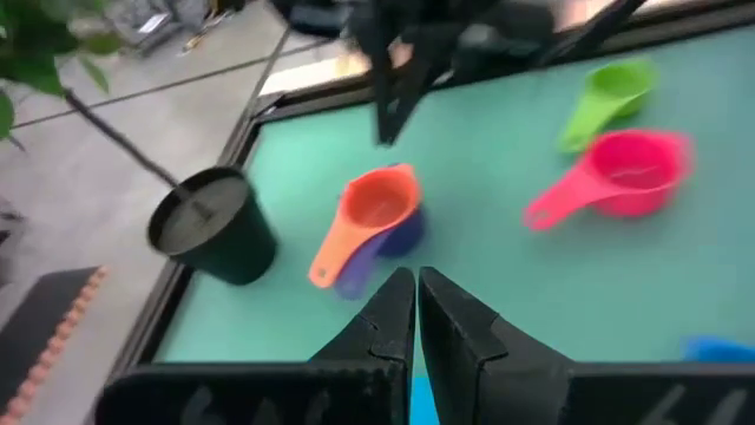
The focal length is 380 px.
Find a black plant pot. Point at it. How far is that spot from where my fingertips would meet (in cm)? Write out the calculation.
Where the fingertips would meet: pixel (416, 283), depth ≈ 11.0 cm
Black plant pot: pixel (212, 224), depth ≈ 38.4 cm
Forward = object depth − fingertip depth = 38.4 − 11.0 = 27.4 cm
Right of the fingertips ≈ -17.9 cm
Down from the fingertips ≈ -1.1 cm
Distance = √(forward² + right² + down²) = √(27.4² + (-17.9)² + (-1.1)²) = 32.7 cm
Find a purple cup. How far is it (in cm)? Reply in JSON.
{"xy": [395, 241], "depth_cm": 38.2}
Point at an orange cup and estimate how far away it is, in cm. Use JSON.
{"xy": [372, 213], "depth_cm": 41.3}
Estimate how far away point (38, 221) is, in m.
2.535
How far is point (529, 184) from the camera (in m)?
0.403
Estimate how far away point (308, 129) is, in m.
0.594
